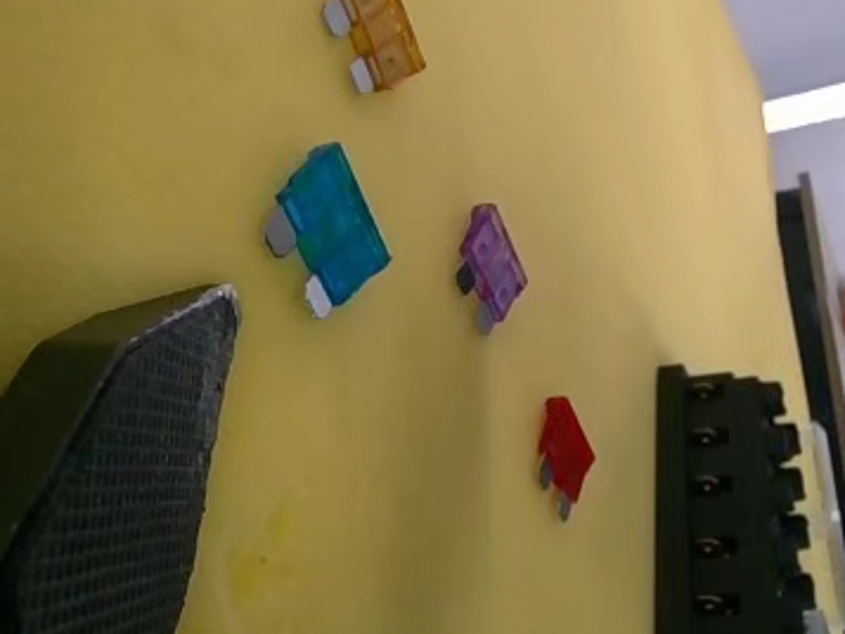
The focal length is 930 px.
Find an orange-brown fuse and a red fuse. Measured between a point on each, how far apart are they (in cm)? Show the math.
Orange-brown fuse: at (382, 29), depth ≈ 14.4 cm
Red fuse: at (566, 448), depth ≈ 18.6 cm
Difference across the image ≈ 8.2 cm
Depth difference = 18.6 - 14.4 = 4.2 cm
Straight-line distance = sqrt(difference across the image^2 + depth difference^2) = sqrt(8.2^2 + 4.2^2) = 9.2 cm
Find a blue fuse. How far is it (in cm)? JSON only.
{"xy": [332, 223], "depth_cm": 12.0}
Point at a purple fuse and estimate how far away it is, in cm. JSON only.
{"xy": [493, 268], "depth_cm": 17.0}
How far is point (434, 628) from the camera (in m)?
0.13
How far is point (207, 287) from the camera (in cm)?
9.7
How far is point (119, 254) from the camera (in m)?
0.09
